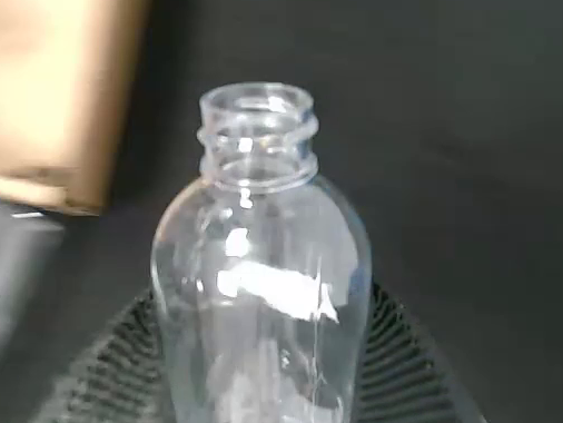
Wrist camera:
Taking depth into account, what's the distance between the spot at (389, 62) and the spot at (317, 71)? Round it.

4 centimetres

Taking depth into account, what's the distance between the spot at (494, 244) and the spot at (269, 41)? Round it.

16 centimetres

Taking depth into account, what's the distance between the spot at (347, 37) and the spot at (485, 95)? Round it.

8 centimetres

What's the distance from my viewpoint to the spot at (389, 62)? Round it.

27 centimetres

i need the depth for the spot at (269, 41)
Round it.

27 centimetres

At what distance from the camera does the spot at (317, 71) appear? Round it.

27 centimetres

